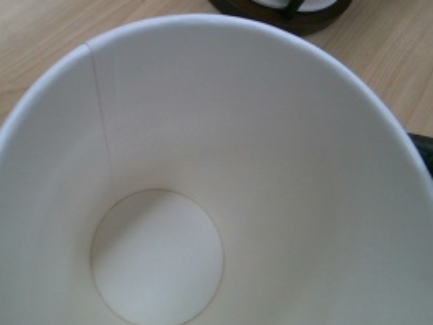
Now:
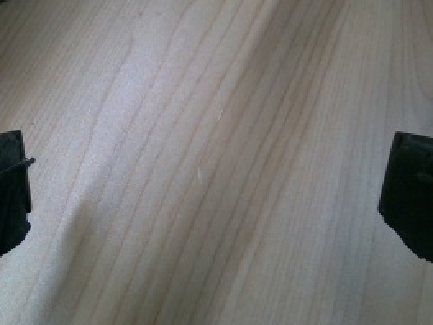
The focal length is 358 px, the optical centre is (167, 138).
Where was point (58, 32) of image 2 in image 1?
out of view
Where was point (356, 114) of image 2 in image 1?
out of view
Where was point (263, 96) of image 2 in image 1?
out of view
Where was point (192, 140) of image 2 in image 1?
out of view
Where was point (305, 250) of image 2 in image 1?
out of view
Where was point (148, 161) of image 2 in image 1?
out of view
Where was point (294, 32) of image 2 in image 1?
out of view
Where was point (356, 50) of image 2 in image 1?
out of view
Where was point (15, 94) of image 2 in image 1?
[399, 14]
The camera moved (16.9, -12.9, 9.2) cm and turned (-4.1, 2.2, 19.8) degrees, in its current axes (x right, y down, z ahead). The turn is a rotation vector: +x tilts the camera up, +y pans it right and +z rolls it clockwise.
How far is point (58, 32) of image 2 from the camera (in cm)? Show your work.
In image 1: out of view, so can't triangulate
Depth ≈ 15.4 cm
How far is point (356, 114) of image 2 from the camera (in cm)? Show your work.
In image 1: out of view, so can't triangulate
Depth ≈ 14.8 cm
